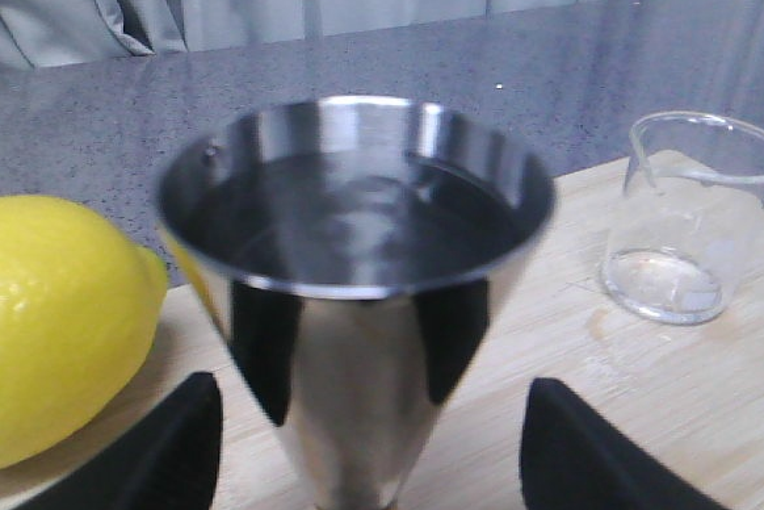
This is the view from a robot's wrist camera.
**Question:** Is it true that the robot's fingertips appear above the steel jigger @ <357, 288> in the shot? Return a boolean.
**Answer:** False.

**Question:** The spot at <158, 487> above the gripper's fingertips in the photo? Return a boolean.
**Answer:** False.

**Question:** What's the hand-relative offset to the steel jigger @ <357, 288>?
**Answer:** 0.2 cm to the left, 4.6 cm up and 4.3 cm back.

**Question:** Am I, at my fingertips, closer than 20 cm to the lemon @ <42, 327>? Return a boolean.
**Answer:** True

